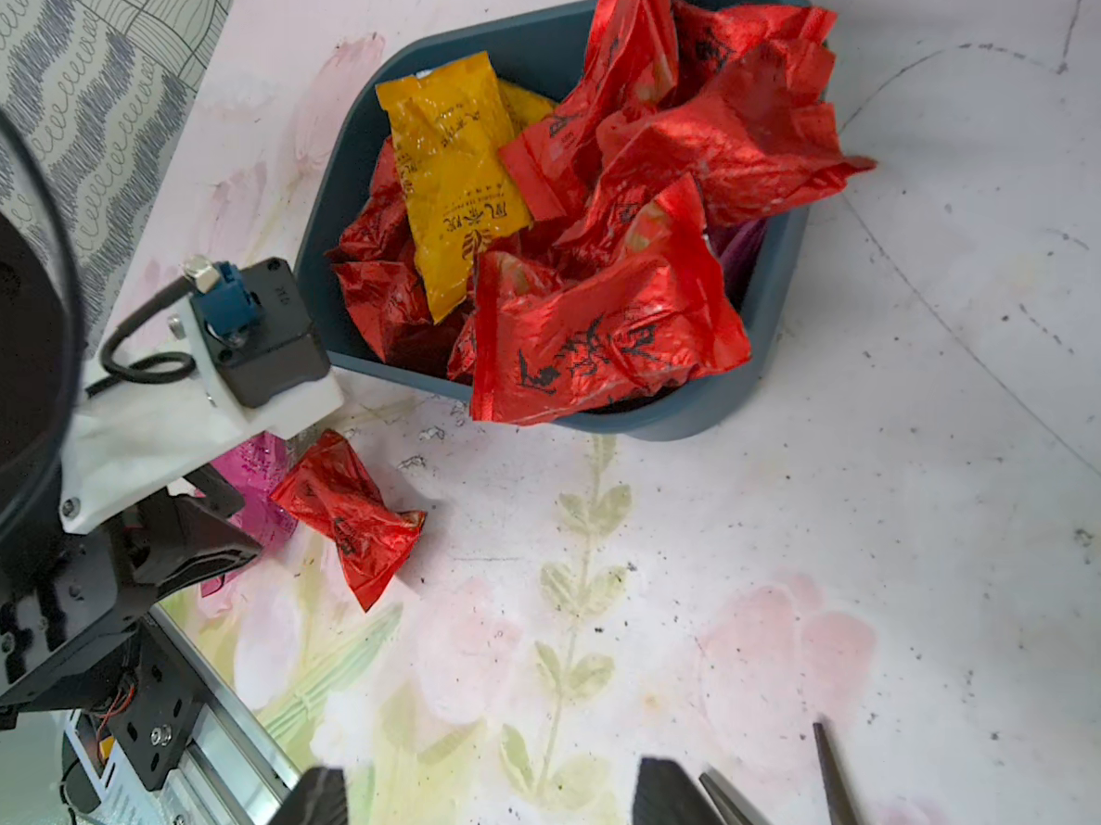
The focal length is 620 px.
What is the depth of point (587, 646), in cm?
27.0
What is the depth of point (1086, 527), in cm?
19.0
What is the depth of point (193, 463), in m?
0.197
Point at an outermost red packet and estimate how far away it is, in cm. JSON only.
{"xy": [327, 493], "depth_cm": 32.4}
